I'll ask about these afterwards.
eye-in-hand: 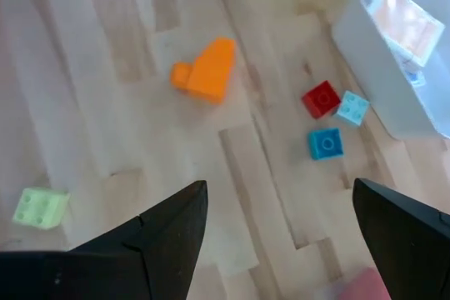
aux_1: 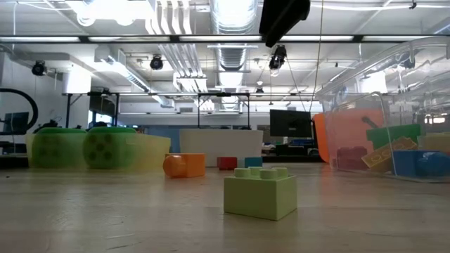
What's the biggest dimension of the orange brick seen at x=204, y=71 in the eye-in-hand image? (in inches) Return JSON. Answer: {"answer_in": 2.6}
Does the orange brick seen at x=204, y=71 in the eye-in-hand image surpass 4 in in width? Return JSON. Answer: {"answer": false}
